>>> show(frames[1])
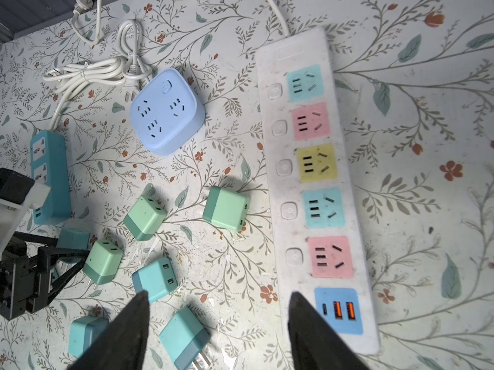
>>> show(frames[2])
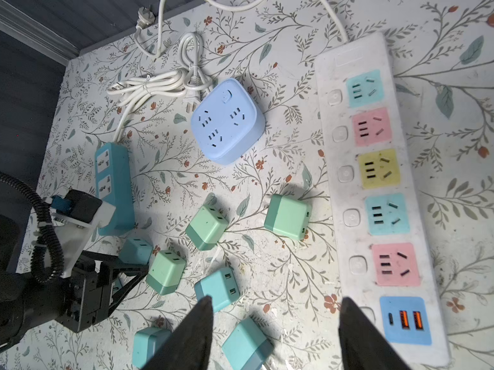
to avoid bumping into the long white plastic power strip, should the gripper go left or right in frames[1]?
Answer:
Left.
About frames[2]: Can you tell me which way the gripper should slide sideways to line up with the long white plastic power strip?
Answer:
Right.
